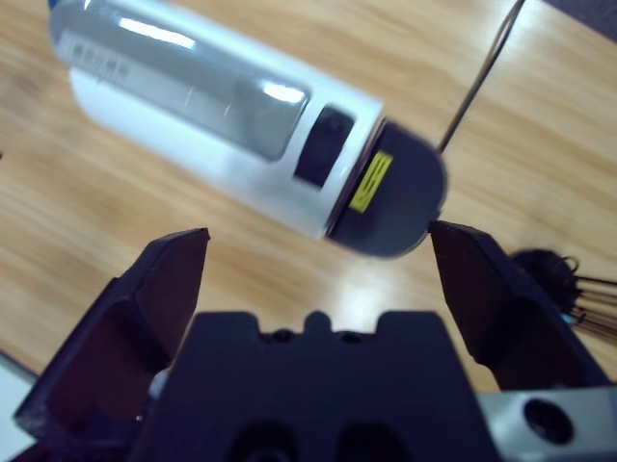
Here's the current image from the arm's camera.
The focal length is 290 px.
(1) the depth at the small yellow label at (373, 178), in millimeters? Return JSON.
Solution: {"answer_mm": 218}
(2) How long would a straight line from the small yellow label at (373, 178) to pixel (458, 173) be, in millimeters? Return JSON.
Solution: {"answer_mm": 221}
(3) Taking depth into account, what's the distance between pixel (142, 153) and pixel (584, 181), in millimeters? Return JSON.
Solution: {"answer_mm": 597}
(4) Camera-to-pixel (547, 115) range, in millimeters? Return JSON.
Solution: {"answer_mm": 371}
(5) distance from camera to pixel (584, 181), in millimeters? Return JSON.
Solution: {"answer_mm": 372}
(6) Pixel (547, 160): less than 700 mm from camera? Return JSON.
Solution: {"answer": true}
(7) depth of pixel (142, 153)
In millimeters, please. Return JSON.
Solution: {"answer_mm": 392}
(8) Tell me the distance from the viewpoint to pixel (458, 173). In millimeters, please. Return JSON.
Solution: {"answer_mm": 379}
